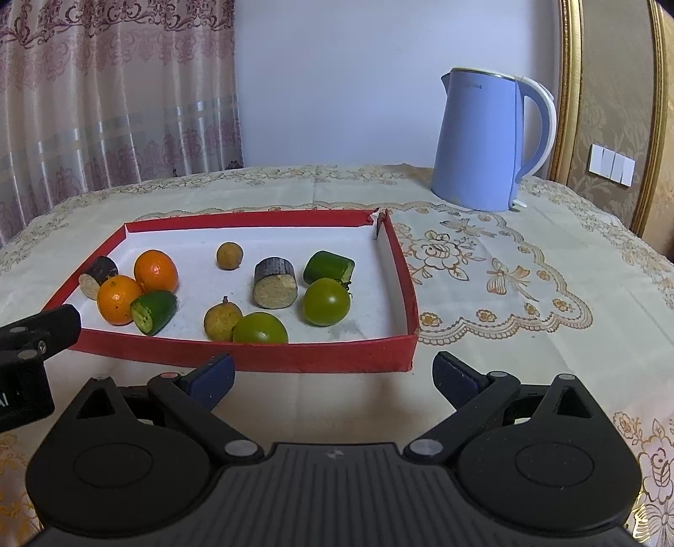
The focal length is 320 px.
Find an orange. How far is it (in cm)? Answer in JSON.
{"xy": [116, 297], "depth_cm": 21.1}
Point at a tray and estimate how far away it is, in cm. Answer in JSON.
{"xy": [378, 308], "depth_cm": 25.3}
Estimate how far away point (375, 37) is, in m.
0.842
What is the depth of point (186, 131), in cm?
104.3
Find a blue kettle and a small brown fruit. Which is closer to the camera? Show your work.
Blue kettle: at (478, 171), depth ≈ 43.1 cm
Small brown fruit: at (230, 255), depth ≈ 28.6 cm
Comparison: 28.6 < 43.1
Answer: small brown fruit
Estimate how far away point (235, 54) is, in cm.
102.3
